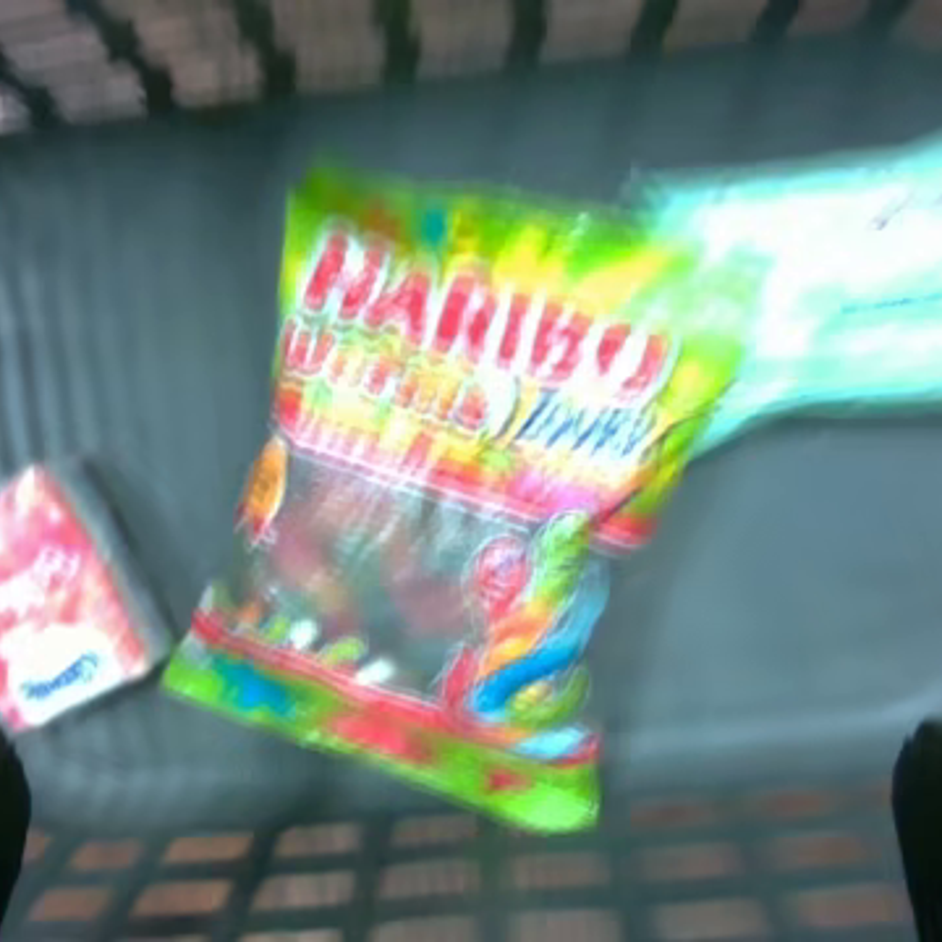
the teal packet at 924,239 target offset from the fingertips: right 13.1 cm; up 2.6 cm; forward 17.5 cm
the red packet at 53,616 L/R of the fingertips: left
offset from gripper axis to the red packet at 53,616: left 12.4 cm; down 7.9 cm
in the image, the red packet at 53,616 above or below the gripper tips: above
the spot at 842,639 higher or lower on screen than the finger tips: higher
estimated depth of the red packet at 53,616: 25.5 cm
